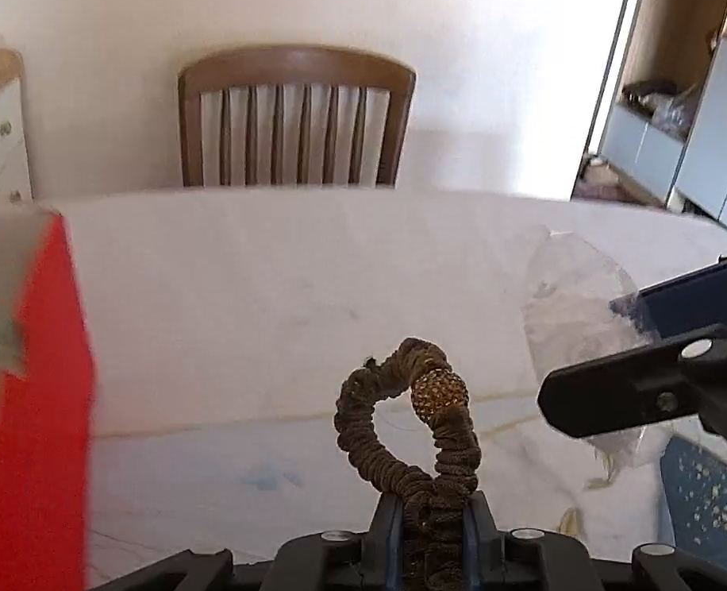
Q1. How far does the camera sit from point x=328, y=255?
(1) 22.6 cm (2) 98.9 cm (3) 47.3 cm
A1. (3) 47.3 cm

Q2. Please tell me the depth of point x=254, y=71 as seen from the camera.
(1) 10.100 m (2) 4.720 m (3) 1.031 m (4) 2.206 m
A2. (3) 1.031 m

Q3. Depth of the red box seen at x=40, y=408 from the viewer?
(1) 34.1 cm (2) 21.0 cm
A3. (2) 21.0 cm

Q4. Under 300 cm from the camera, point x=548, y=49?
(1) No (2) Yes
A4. (2) Yes

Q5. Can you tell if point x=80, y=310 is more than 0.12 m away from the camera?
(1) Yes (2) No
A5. (1) Yes

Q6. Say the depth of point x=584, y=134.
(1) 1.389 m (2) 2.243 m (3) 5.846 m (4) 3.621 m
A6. (1) 1.389 m

